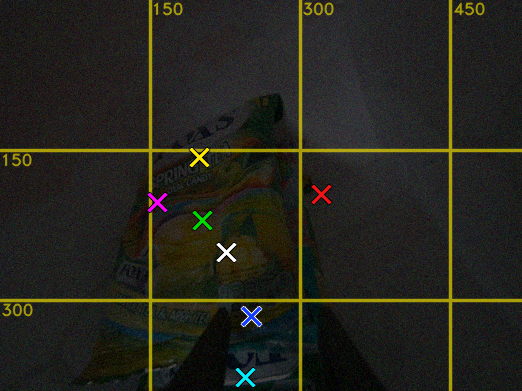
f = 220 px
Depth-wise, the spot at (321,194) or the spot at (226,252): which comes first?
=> The spot at (226,252)
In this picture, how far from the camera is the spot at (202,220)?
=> 14.3 cm
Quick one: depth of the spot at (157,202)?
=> 16.3 cm
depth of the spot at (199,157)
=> 16.5 cm
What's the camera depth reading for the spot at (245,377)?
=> 10.5 cm
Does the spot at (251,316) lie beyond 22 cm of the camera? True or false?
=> False
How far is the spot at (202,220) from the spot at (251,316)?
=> 6.3 cm
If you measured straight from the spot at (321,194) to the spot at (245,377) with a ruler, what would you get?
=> 13.5 cm
